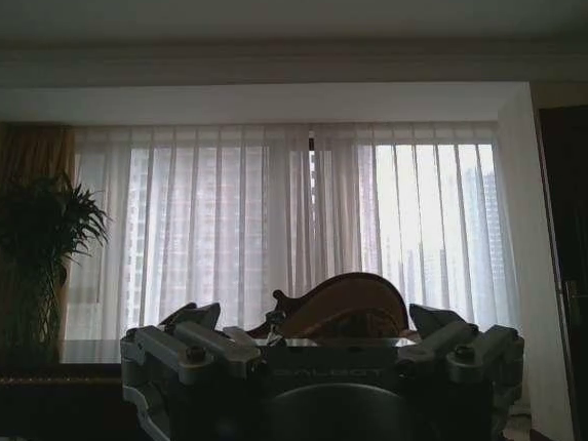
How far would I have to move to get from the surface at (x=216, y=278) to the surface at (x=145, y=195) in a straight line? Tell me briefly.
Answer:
Around 90 cm.
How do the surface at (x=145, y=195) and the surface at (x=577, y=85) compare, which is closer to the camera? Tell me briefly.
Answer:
That's the surface at (x=577, y=85).
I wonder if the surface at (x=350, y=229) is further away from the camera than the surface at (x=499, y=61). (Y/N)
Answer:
Y.
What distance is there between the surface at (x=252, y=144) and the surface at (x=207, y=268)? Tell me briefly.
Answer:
Estimated: 108 cm.
